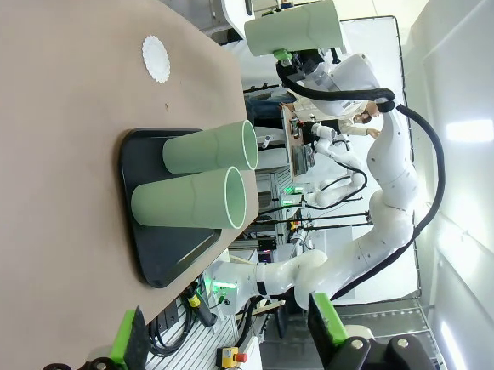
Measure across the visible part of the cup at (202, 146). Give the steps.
Physical size ≈ 16.1 cm
Edge pixels: (164, 149), (256, 144)
Size in pixels = √((256 - 164)² + (149 - 144)²) = 92 px
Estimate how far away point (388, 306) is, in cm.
389.9
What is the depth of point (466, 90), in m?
2.826
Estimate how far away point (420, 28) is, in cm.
357.6
